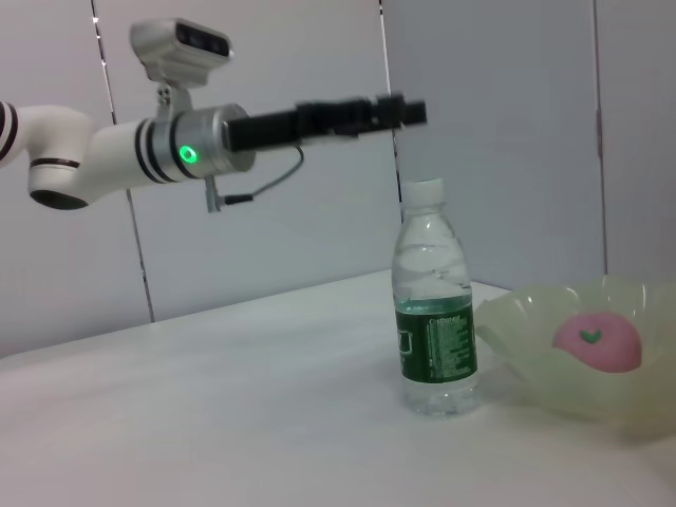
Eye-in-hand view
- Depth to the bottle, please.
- approximately 18.4 inches
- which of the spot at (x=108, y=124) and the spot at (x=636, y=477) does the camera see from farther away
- the spot at (x=108, y=124)
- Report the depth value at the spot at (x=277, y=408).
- approximately 21.4 inches
